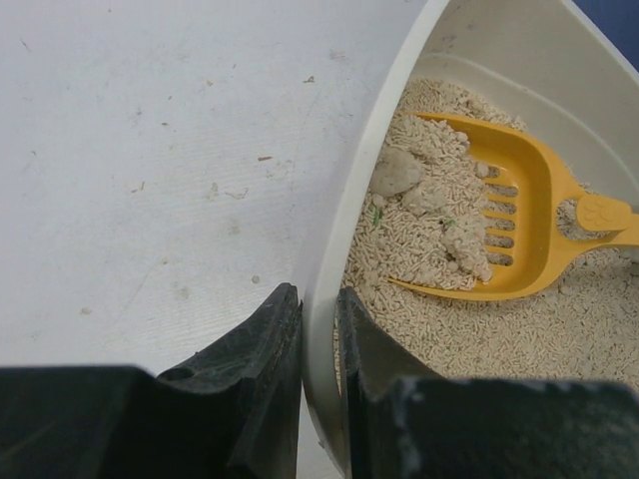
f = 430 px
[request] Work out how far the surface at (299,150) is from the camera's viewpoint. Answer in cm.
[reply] Around 39.4 centimetres.
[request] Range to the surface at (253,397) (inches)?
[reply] Around 2.5 inches.
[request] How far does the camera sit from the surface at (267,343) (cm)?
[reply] Around 9.2 centimetres.
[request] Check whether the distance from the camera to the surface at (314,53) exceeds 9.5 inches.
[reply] Yes.
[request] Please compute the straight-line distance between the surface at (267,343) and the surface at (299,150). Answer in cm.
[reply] Around 32.0 centimetres.
